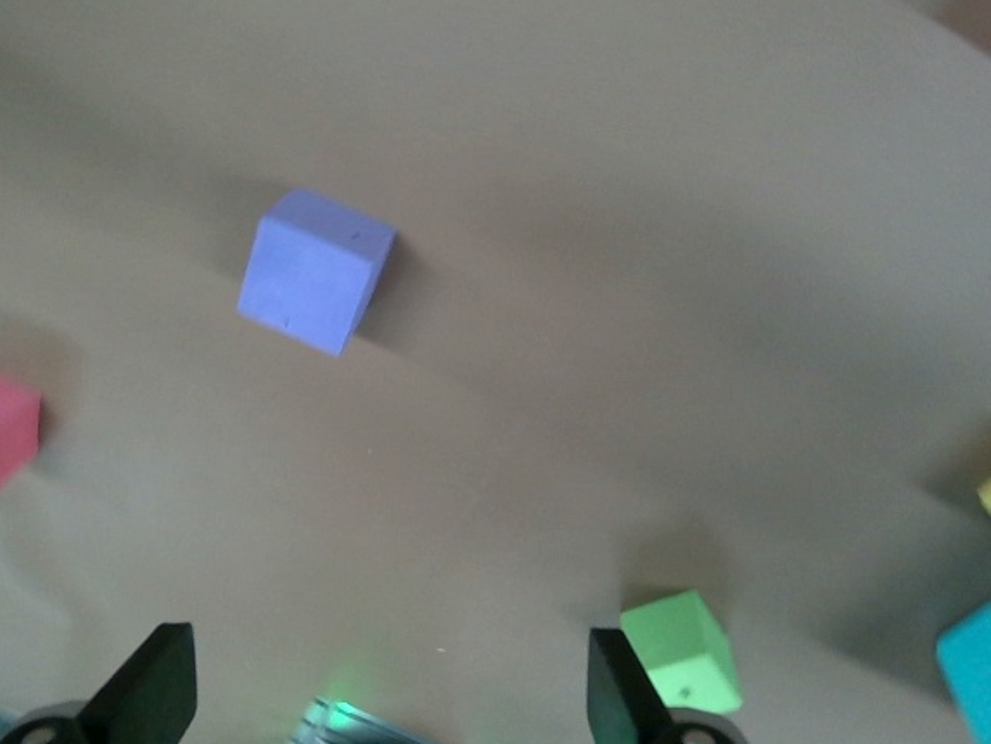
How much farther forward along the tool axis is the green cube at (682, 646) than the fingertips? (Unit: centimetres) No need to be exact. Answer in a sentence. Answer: I'd say 28 centimetres.
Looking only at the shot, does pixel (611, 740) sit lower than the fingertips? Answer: Yes.
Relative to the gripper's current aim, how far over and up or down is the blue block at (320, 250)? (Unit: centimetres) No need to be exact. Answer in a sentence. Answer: You'd go 5 centimetres left and 11 centimetres up.
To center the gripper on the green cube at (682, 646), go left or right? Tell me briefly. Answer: My answer: right.
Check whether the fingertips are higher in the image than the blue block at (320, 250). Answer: No.
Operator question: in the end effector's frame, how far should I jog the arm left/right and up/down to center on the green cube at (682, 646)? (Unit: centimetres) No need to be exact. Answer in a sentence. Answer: Shift 18 centimetres right and 15 centimetres down.
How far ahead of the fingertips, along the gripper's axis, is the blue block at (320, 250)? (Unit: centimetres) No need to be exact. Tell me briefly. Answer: 20 centimetres forward.
